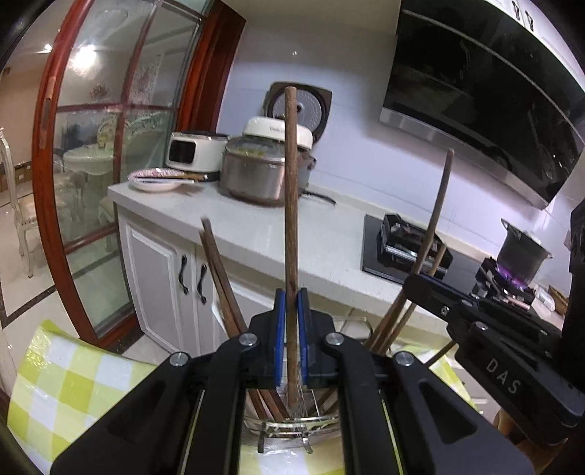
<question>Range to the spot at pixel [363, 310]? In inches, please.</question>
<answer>Approximately 15.2in.</answer>
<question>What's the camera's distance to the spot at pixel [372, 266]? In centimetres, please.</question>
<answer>Approximately 45.6cm.</answer>
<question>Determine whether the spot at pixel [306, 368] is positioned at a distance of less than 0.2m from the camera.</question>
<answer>Yes.</answer>
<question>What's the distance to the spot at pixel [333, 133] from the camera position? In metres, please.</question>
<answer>Approximately 0.830m.</answer>
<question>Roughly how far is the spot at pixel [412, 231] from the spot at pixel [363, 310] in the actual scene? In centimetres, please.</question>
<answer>Approximately 32.4cm.</answer>
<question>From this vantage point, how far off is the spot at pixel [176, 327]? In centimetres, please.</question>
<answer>Approximately 68.8cm.</answer>
